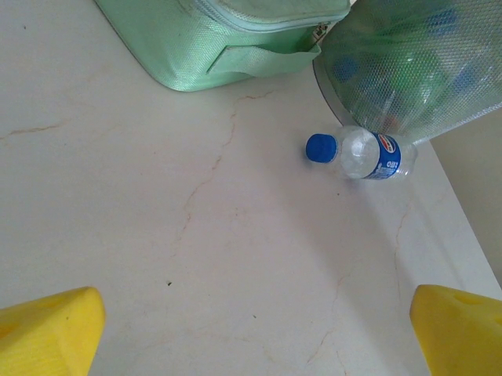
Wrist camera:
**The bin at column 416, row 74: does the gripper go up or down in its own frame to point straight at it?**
Up.

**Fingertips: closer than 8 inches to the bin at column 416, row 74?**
No.

